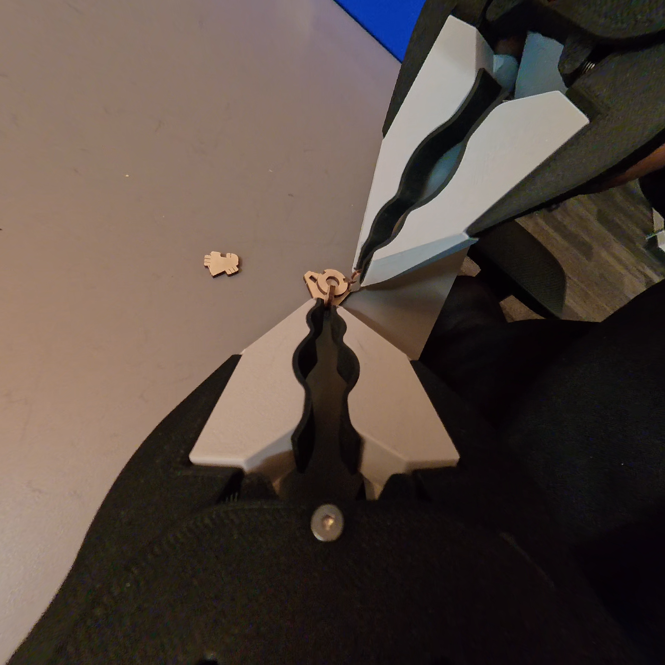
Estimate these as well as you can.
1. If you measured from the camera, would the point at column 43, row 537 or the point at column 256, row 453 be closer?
point at column 256, row 453
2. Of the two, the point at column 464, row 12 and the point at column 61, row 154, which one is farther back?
point at column 61, row 154
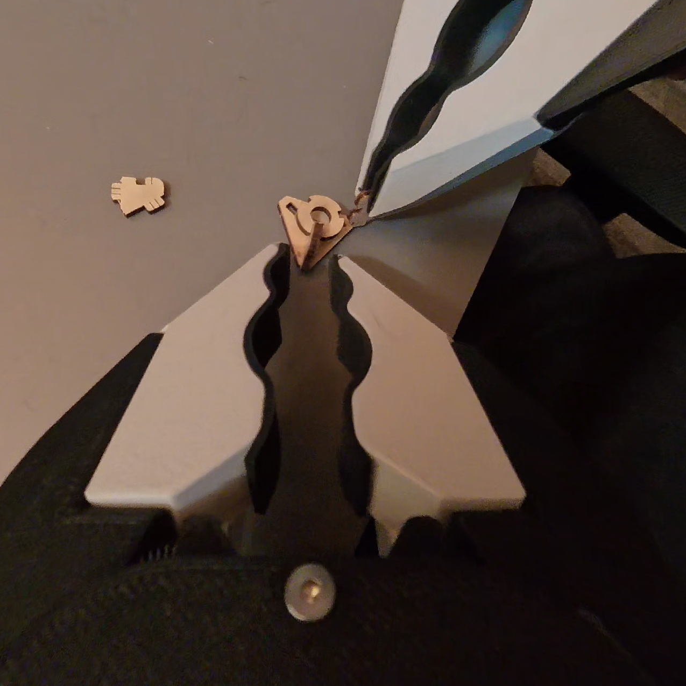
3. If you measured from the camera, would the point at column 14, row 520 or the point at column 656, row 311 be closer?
point at column 14, row 520
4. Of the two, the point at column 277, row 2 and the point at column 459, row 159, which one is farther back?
point at column 277, row 2
